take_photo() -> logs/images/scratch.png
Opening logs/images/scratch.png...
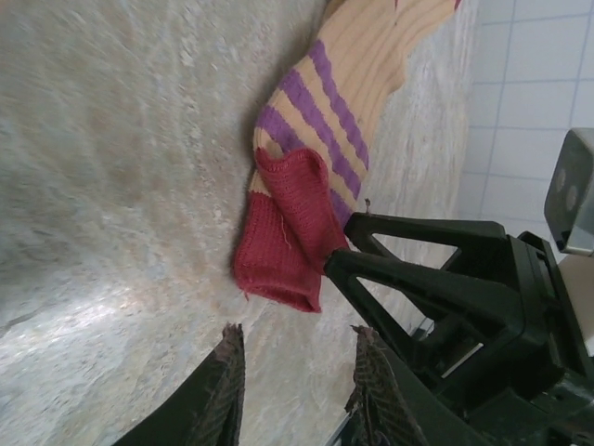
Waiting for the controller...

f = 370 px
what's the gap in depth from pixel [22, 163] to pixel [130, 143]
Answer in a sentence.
Relative to pixel [22, 163], pixel [130, 143] is further back by 0.9 inches.
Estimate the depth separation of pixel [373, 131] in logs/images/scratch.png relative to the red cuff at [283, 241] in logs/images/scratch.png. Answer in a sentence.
Pixel [373, 131] in logs/images/scratch.png sits deeper in the scene than the red cuff at [283, 241] in logs/images/scratch.png, by 3.0 inches.
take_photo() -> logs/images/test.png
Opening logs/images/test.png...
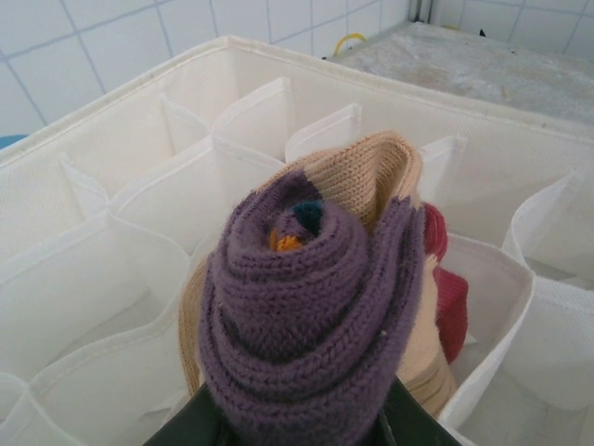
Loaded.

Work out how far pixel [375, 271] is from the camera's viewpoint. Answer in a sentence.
Pixel [375, 271] lies at roughly 2.7 inches from the camera.
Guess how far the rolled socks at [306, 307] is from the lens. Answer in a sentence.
The depth of the rolled socks at [306, 307] is 2.4 inches.
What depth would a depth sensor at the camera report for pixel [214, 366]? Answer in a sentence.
The camera sees pixel [214, 366] at a depth of 2.6 inches.
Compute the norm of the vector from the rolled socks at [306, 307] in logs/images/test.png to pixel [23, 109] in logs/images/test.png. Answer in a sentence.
Taking depth into account, the rolled socks at [306, 307] in logs/images/test.png and pixel [23, 109] in logs/images/test.png are 14.5 inches apart.
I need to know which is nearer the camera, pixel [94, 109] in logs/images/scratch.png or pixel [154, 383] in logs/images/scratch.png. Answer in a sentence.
Between pixel [154, 383] in logs/images/scratch.png and pixel [94, 109] in logs/images/scratch.png, the nearer to the camera turns out to be pixel [94, 109] in logs/images/scratch.png.
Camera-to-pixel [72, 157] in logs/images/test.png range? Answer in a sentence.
In camera coordinates, pixel [72, 157] in logs/images/test.png has a depth of 8.8 inches.
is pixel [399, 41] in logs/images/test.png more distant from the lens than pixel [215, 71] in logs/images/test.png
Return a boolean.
True
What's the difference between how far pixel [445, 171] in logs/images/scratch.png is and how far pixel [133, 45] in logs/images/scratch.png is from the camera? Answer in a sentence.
How much farther pixel [445, 171] in logs/images/scratch.png is than pixel [133, 45] in logs/images/scratch.png from the camera: 12.8 inches.
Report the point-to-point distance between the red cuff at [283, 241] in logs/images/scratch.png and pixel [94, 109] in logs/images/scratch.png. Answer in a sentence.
Pixel [94, 109] in logs/images/scratch.png lies at a distance from the red cuff at [283, 241] in logs/images/scratch.png of about 3.9 inches.
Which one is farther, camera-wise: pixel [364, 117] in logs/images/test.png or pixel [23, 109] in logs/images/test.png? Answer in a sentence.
Comparing how far pixel [364, 117] in logs/images/test.png and pixel [23, 109] in logs/images/test.png are from the camera, the farther is pixel [23, 109] in logs/images/test.png.
